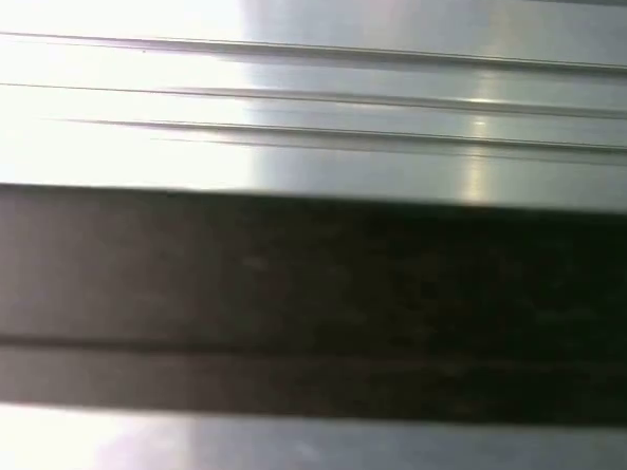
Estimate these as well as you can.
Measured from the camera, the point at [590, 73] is 20.7 centimeters away.
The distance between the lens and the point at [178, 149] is 20.5 centimeters.
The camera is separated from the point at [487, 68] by 20.9 centimeters.
